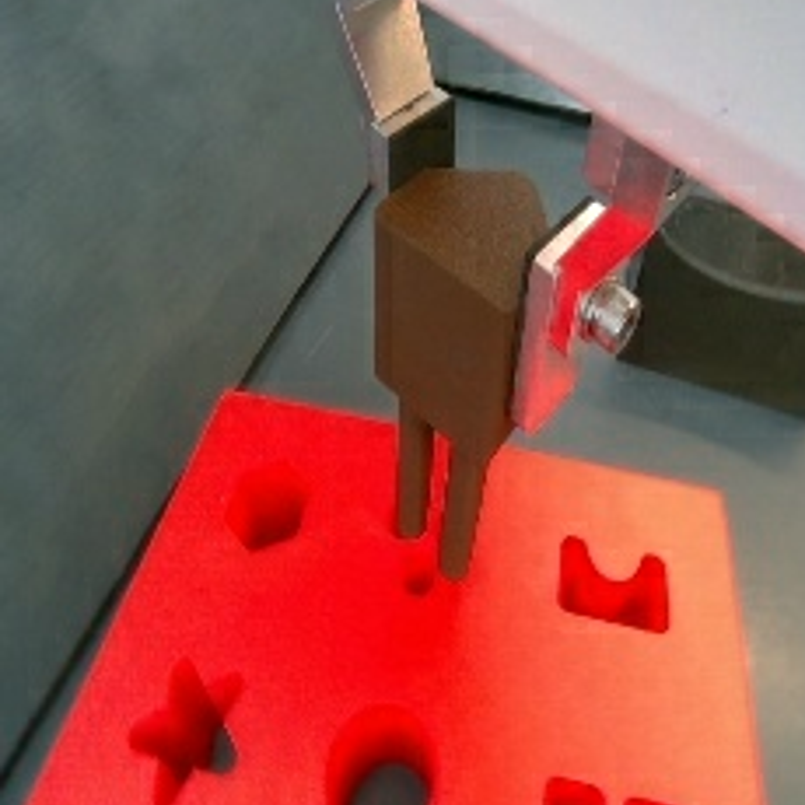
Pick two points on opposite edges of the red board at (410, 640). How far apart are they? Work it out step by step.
True size ~ 23.4 cm
Edge pixels: (106, 640), (740, 640)
Size in pixels = 740 - 106 = 634 px
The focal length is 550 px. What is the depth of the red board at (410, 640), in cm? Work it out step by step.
Depth = focal length * true size / size in pixels = 550 * 23.4 / 634 = 20.3 cm
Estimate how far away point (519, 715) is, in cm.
18.8
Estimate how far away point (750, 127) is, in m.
0.065
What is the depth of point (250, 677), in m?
0.194
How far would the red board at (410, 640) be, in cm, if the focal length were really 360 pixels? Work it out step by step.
Depth = focal length * true size / size in pixels = 360 * 23.4 / 634 = 13.3 cm
